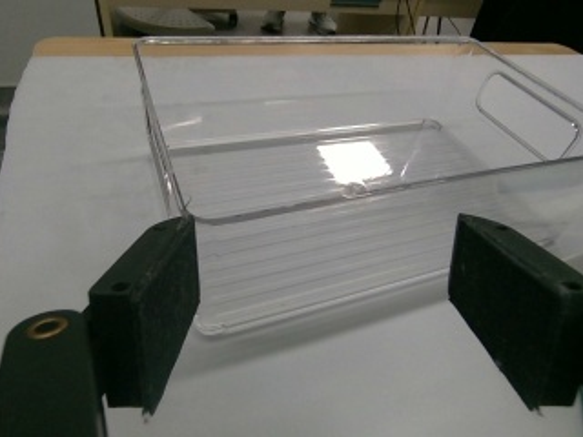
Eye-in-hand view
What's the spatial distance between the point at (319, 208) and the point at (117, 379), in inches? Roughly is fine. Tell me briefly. The Euclidean distance from the point at (319, 208) to the point at (117, 379) measures 4in.
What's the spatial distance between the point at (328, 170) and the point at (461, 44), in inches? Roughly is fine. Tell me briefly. The Euclidean distance from the point at (328, 170) to the point at (461, 44) measures 6in.
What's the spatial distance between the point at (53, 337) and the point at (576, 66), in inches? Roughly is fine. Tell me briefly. The Euclidean distance from the point at (53, 337) to the point at (576, 66) measures 27in.
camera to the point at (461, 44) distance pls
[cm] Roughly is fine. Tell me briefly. In this image, the depth of the point at (461, 44) is roughly 32cm.
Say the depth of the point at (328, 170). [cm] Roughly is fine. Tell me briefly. The point at (328, 170) sits 29cm from the camera.
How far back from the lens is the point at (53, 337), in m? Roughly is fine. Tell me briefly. The range from the camera to the point at (53, 337) is 0.06m.
